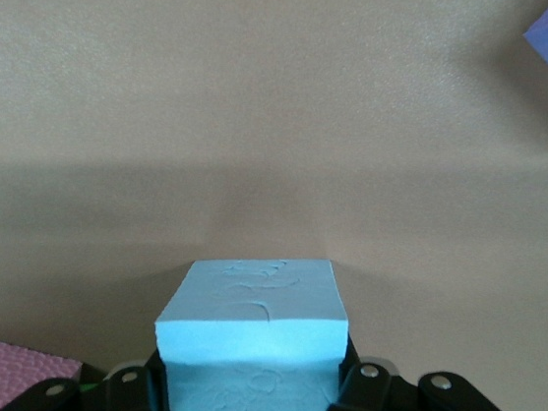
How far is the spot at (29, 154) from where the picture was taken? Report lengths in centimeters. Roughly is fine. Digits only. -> 17
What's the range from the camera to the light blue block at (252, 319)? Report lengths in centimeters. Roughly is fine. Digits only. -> 12
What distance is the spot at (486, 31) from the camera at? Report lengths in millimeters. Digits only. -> 152
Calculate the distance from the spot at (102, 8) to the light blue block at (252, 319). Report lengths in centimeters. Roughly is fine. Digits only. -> 14
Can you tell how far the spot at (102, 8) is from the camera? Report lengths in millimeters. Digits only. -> 154
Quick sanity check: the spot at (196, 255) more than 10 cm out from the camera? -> yep
